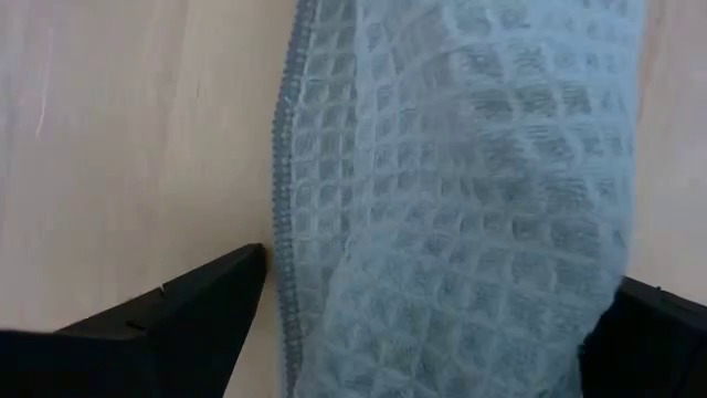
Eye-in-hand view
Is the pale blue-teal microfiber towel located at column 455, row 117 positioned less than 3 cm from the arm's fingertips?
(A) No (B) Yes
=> A
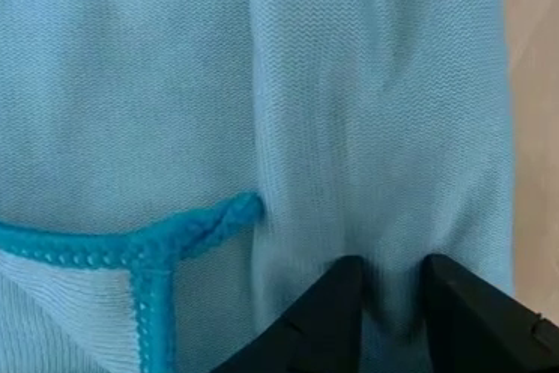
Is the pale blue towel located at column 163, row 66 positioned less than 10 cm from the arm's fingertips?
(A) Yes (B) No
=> A
